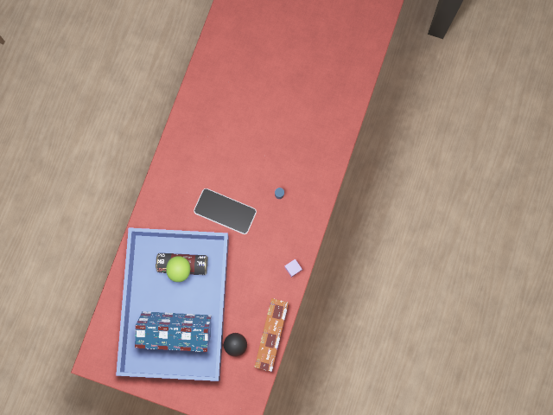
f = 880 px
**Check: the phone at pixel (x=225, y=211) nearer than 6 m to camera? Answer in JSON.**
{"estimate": true}

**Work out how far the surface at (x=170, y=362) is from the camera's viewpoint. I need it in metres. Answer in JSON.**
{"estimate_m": 2.32}

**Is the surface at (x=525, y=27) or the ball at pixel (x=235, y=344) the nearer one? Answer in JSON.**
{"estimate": "ball at pixel (x=235, y=344)"}

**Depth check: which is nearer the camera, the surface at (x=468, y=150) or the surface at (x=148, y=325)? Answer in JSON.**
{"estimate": "surface at (x=148, y=325)"}

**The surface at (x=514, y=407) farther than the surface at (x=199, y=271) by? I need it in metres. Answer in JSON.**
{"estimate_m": 0.66}

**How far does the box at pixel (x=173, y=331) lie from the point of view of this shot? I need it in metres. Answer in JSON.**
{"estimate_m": 2.22}

